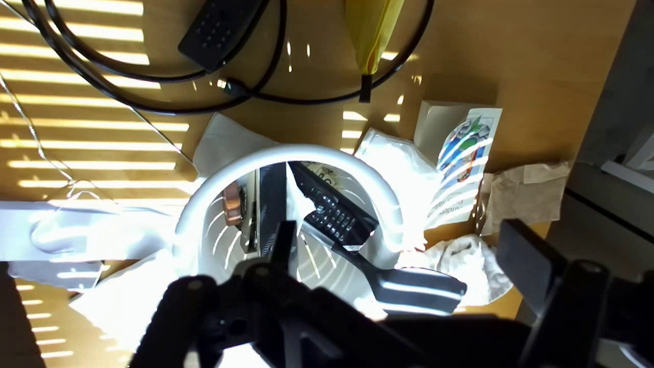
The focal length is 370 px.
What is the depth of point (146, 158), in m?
0.506
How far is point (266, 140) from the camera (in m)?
0.523
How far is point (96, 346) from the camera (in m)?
0.616
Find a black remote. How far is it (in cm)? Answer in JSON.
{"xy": [344, 223], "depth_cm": 47.6}
